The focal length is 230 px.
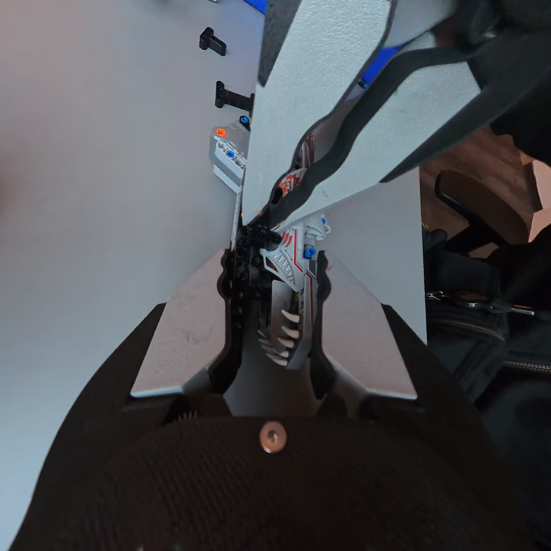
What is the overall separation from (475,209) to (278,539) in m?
0.540

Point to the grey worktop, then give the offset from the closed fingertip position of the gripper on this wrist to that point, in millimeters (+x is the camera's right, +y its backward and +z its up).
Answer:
(104, 178), offset (-117, -6, 51)

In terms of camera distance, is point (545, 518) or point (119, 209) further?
point (545, 518)

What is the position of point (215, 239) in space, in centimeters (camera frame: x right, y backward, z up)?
(-4.5, -17.6, 2.7)

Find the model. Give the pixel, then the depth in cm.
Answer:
(283, 286), 13.1 cm

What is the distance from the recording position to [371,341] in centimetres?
7.6

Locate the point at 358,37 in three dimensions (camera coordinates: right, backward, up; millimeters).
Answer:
(24, -68, 70)

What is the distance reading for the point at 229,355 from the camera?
0.240 ft

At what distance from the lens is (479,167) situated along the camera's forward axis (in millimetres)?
1946

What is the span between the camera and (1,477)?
0.343 feet

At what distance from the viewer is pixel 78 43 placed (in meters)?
0.178

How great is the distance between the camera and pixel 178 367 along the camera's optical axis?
0.223 feet

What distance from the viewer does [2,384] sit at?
0.113 metres

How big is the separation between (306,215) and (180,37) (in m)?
0.245

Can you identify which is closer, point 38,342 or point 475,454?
point 475,454

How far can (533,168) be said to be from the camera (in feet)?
7.587

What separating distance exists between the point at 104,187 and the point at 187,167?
6.0 cm

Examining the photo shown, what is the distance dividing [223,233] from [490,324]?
27.2 cm

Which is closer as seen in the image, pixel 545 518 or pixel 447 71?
pixel 447 71
